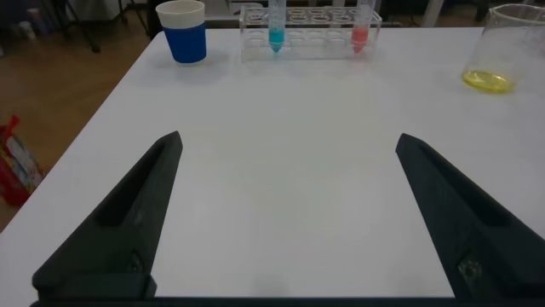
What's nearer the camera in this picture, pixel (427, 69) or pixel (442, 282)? pixel (442, 282)
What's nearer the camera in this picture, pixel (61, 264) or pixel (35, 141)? pixel (61, 264)
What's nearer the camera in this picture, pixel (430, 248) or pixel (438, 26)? pixel (430, 248)
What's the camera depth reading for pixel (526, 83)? 44.3 centimeters
